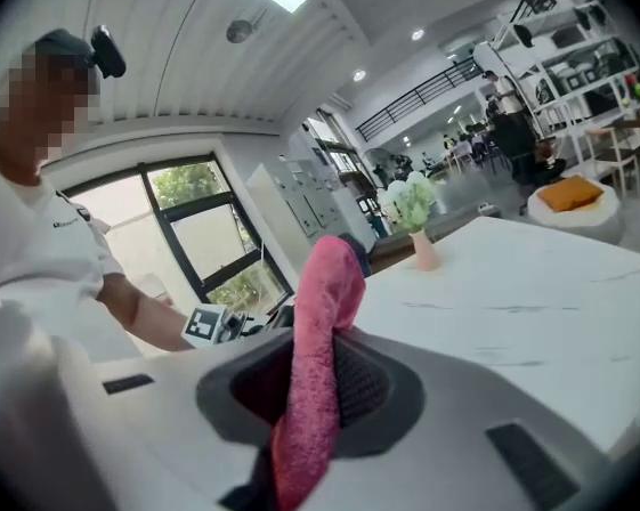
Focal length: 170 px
**What's the camera depth reading for pixel (262,183)? Report lengths in m. A rough figure will do. Answer in JSON.**
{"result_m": 1.7}

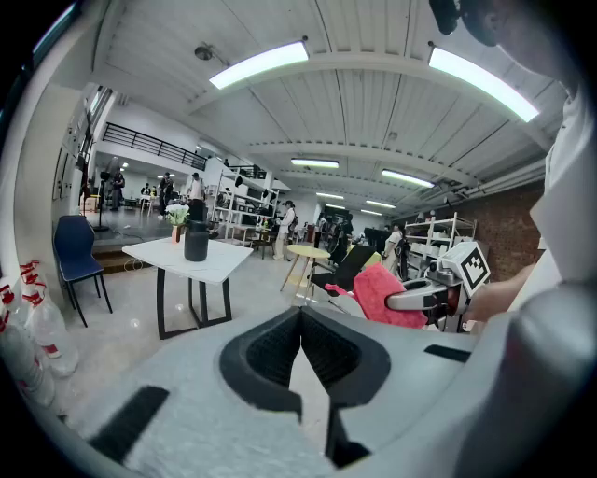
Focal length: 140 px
**What's the camera depth reading for pixel (402,273)? Report lengths in m. A rough figure will do. Answer in JSON.**
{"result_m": 2.6}

